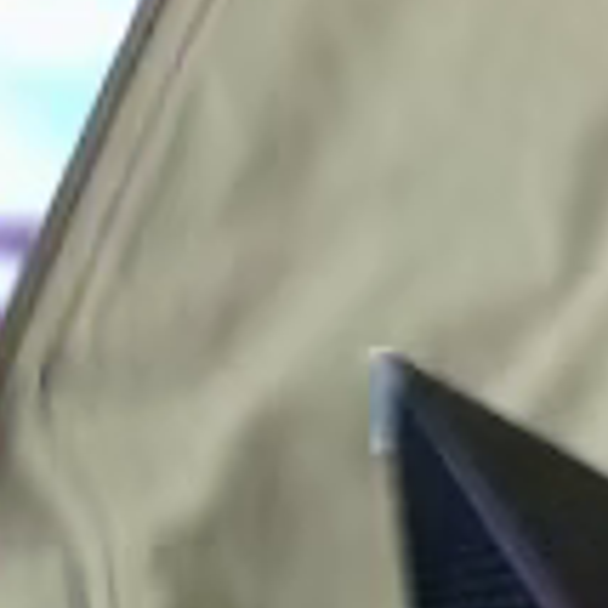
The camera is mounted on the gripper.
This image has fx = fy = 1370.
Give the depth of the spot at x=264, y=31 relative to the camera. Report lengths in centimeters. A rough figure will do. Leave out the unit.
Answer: 26
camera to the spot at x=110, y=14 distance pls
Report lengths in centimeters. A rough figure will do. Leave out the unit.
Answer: 24
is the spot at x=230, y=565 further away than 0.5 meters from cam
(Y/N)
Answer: N
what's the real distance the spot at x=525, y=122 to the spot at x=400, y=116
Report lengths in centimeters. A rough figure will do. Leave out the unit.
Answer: 3
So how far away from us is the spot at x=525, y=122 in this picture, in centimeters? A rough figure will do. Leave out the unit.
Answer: 31
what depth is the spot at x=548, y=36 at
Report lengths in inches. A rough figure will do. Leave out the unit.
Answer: 12
